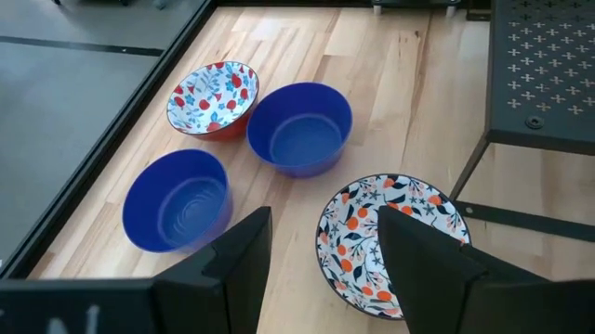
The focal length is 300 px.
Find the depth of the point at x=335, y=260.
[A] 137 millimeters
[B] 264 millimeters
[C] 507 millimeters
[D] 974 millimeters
B
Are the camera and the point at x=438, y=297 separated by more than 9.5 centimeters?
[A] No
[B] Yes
A
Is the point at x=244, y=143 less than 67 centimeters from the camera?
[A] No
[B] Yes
B
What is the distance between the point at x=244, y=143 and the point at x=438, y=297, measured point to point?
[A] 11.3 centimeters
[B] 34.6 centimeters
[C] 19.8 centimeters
B
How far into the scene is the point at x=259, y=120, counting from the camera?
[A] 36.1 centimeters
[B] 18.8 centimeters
A
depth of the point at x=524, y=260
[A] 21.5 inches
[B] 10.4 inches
B
